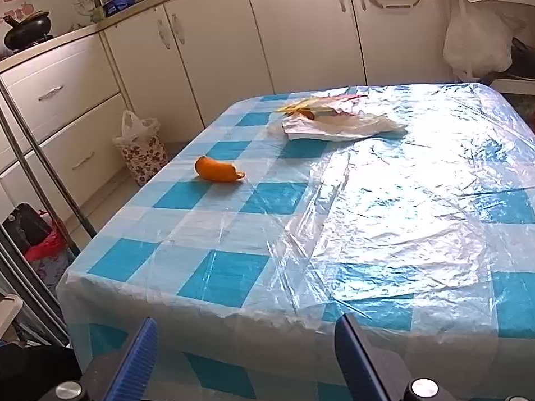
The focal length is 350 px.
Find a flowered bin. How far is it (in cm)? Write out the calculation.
Position in the image: (145, 155)
Opposite edges: (121, 155), (157, 134)
Size in pixels = sqrt((157 - 121)^2 + (155 - 134)^2) = 42 px
Physical size ≈ 17.8 cm
Depth = focal length * physical size / size in pixels = 350 * 17.8 / 42 = 148.3 cm
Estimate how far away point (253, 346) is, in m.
0.224
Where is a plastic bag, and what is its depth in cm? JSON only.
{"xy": [478, 39], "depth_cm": 66.7}
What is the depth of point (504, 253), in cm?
20.0
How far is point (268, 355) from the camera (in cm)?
22.3
